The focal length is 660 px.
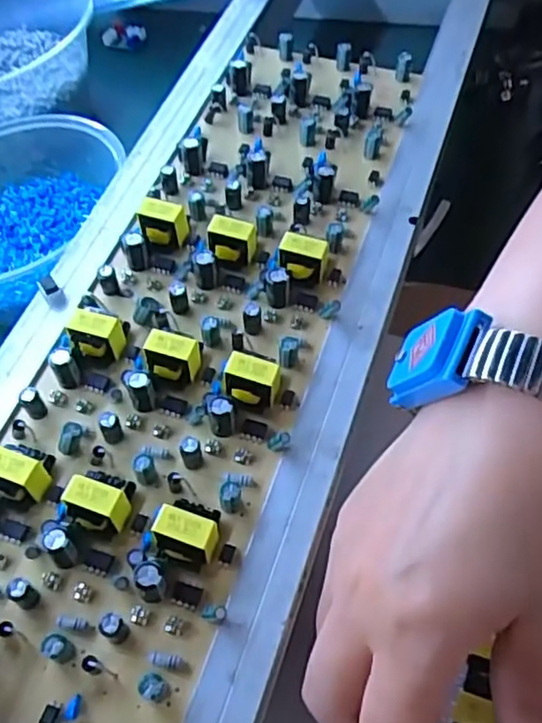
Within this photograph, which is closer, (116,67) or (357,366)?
(357,366)

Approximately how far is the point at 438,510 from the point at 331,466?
0.064 meters

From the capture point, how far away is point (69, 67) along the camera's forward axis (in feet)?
1.599

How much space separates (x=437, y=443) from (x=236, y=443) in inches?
3.27

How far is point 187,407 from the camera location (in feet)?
0.875

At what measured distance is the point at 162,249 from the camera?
31.4cm

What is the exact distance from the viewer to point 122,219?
32.2 centimetres

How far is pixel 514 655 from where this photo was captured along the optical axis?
20.2 cm

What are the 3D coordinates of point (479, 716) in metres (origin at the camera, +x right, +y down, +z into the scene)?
(0.070, 0.119, 0.219)

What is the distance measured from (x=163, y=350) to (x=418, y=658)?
146 millimetres

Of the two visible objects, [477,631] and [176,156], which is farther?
[176,156]

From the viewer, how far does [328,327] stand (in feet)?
0.947

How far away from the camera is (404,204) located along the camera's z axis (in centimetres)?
32.8

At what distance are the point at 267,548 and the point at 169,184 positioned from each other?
190 millimetres

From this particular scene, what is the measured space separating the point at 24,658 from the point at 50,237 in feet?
0.928

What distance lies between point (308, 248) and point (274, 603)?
14.9cm

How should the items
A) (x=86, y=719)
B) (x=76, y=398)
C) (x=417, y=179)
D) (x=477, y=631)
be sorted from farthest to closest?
(x=417, y=179) → (x=76, y=398) → (x=86, y=719) → (x=477, y=631)

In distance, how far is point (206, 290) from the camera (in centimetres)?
30.3

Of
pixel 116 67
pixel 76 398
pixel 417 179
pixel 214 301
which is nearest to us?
pixel 76 398

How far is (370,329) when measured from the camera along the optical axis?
0.287m

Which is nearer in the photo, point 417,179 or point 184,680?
point 184,680

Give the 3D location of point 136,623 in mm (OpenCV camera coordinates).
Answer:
(-46, 90, 220)

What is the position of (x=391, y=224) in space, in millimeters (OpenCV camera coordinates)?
(57, -65, 323)
